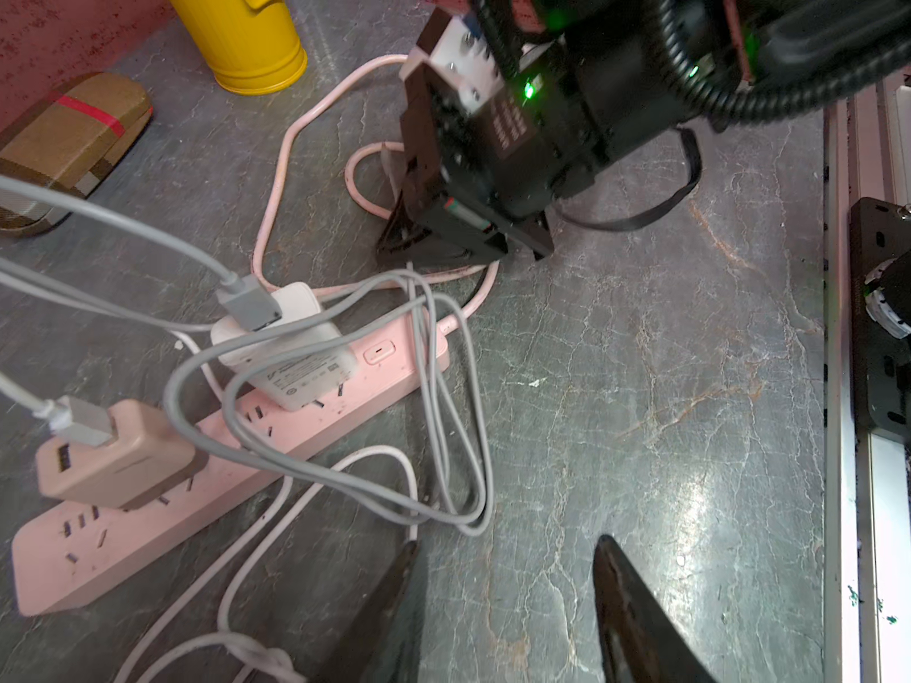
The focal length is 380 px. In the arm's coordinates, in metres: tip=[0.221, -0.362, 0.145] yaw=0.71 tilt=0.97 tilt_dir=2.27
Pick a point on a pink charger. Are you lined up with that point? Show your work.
Pink charger: pixel (115, 467)
Spot straight below the gripper: (505, 560)
Error right in the picture ≈ -0.170 m
Error up in the picture ≈ 0.034 m
Picture right, in the arm's axes = (cos(yaw), sin(yaw)) = (cos(0.71), sin(0.71)) = (0.758, 0.652)
Picture up, in the arm's axes = (-sin(yaw), cos(yaw)) = (-0.652, 0.758)
Move = error right × picture right + error up × picture up = -0.170 × (0.758, 0.652) + 0.034 × (-0.652, 0.758) = (-0.151, -0.085) m
New position = tip + move = (0.221, -0.362) + (-0.151, -0.085) = (0.070, -0.447) m
Length of the move = √((-0.151)² + (-0.085)²) = 0.173 m
Lined up (within 0.02 m)? 0.173 ≥ 0.02, so no
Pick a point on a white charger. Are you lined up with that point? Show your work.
White charger: pixel (288, 349)
Spot straight below the gripper: (505, 560)
Error right in the picture ≈ -0.101 m
Error up in the picture ≈ 0.082 m
Picture right, in the arm's axes = (cos(yaw), sin(yaw)) = (cos(0.71), sin(0.71)) = (0.758, 0.652)
Picture up, in the arm's axes = (-sin(yaw), cos(yaw)) = (-0.652, 0.758)
Move = error right × picture right + error up × picture up = -0.101 × (0.758, 0.652) + 0.082 × (-0.652, 0.758) = (-0.130, -0.004) m
New position = tip + move = (0.221, -0.362) + (-0.130, -0.004) = (0.091, -0.366) m
Length of the move = √((-0.130)² + (-0.004)²) = 0.130 m
Lined up (within 0.02 m)? 0.130 ≥ 0.02, so no
